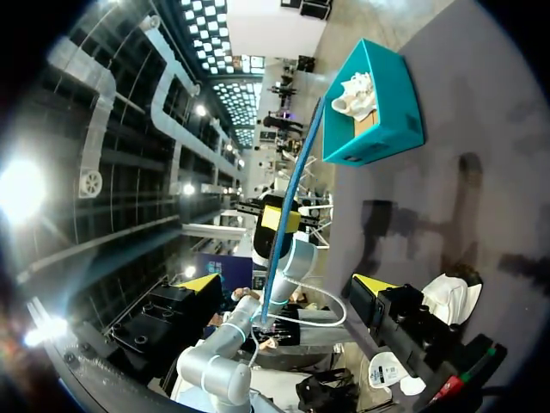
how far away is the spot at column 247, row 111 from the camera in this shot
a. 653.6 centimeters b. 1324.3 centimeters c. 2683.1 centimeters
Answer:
a. 653.6 centimeters
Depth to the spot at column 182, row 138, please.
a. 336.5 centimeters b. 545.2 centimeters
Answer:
b. 545.2 centimeters
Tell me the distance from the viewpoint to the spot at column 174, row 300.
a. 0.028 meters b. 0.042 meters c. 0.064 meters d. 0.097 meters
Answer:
c. 0.064 meters
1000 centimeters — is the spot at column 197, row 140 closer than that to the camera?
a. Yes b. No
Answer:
a. Yes
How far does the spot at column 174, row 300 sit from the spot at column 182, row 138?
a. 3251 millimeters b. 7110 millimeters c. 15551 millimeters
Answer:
b. 7110 millimeters
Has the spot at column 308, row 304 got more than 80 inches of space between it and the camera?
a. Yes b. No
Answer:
a. Yes
